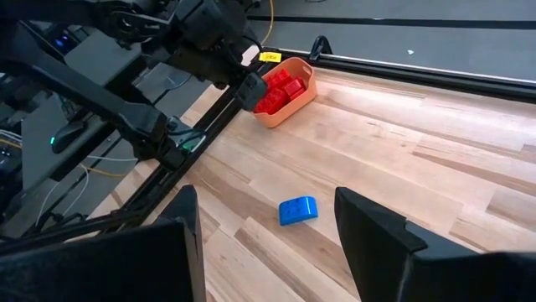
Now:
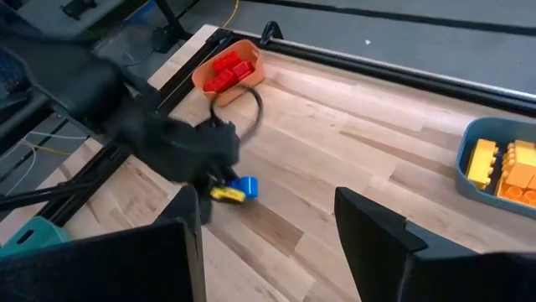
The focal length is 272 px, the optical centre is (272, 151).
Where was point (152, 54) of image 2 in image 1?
[190, 78]
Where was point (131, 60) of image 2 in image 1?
[172, 85]
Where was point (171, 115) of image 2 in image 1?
[219, 137]
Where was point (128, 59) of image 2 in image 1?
[170, 84]
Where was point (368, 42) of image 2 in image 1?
[411, 51]
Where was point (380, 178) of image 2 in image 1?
[475, 209]
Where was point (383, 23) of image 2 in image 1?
[426, 31]
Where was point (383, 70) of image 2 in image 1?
[459, 79]
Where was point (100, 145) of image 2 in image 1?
[150, 170]
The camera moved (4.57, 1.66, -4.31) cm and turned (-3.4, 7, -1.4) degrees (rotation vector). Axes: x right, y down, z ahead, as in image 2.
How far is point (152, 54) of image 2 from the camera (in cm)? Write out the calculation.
Match in image 1: (190, 78)
Lens distortion: small
With the camera's turn undone = (190, 78) rotated by (3.4, -7, 1.4) degrees = (152, 54)
Shift in x = 152 - 152 = 0 px, too small to triangulate
Depth: about 258.4 cm
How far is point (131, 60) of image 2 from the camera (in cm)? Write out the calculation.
Match in image 1: (172, 85)
Lens distortion: small
With the camera's turn undone = (172, 85) rotated by (3.4, -7, 1.4) degrees = (132, 60)
Shift in x = 132 - 131 = 1 px, too small to triangulate
Depth: about 262.5 cm
